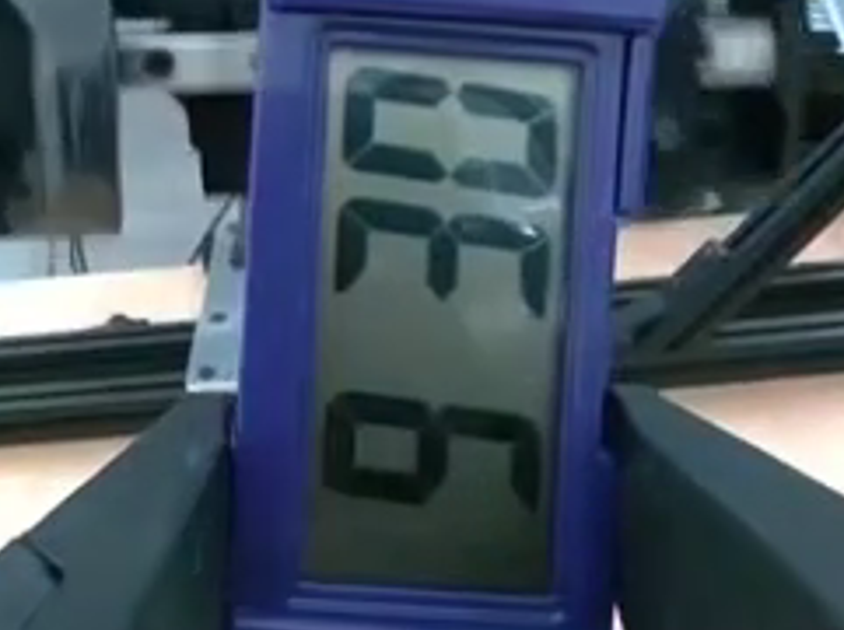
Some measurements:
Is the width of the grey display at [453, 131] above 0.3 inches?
Yes.
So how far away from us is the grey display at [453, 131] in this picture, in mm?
Somewhere near 90 millimetres.
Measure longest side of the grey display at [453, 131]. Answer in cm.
close to 4.2 centimetres
